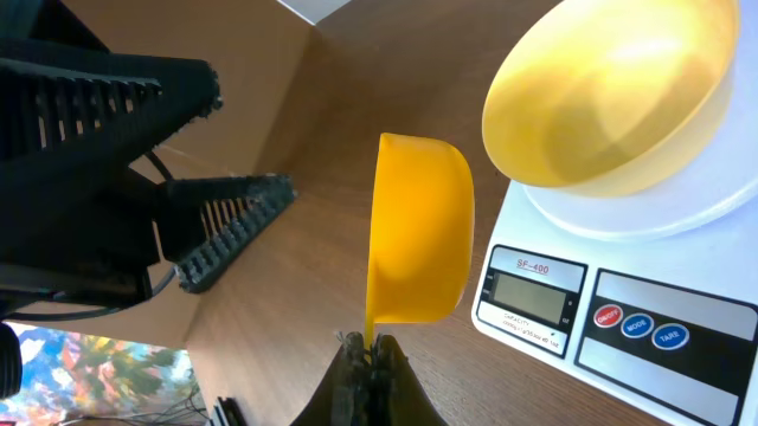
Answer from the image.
Is the scale located at x=617, y=291's pixel x-coordinate less than half the image width?

no

Would pulling the blue TARE button located at x=669, y=335 to the right bring it closer to the centre of the photo?

no

